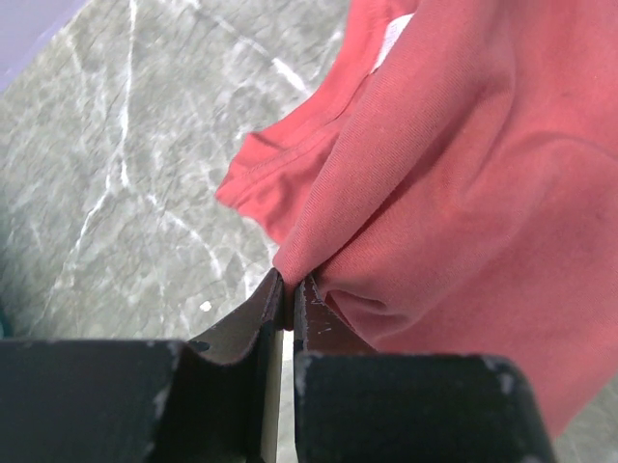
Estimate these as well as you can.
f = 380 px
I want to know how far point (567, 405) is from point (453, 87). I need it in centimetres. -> 14.8 centimetres
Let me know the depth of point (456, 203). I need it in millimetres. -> 154 millimetres
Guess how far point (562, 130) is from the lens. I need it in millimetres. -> 160 millimetres
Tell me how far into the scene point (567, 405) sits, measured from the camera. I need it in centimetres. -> 16.6 centimetres
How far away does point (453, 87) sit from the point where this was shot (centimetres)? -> 13.0 centimetres
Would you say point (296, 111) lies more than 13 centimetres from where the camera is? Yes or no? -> yes
